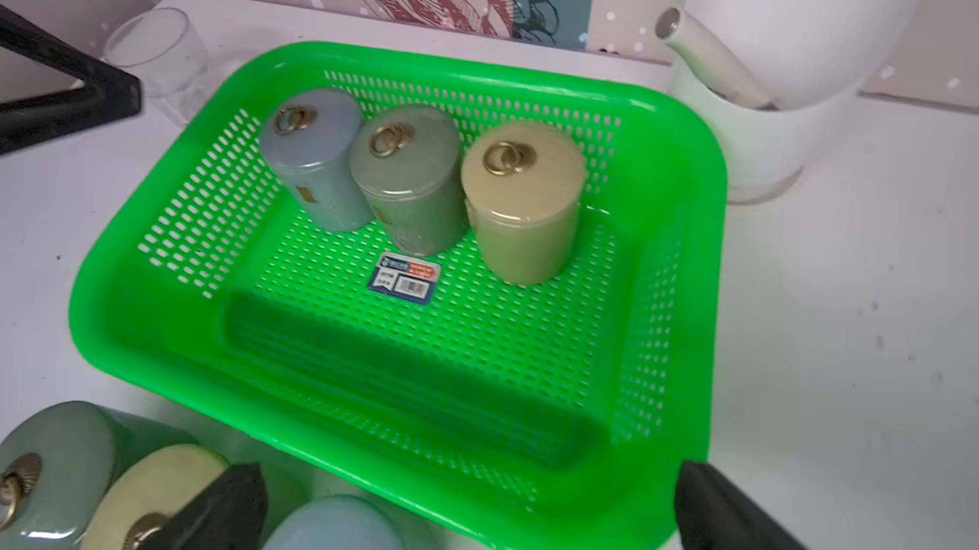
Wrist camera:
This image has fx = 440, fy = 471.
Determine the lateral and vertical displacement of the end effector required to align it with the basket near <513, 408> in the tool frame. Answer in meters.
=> right by 0.032 meters, down by 0.147 meters
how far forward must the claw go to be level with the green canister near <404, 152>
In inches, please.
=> 9.1 inches
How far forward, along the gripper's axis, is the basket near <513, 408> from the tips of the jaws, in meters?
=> 0.159 meters
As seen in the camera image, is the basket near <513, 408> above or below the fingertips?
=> above
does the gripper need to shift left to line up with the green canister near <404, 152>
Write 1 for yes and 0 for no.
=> 1
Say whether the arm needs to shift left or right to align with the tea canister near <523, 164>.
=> right
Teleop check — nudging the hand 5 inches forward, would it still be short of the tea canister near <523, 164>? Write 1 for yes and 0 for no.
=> 1
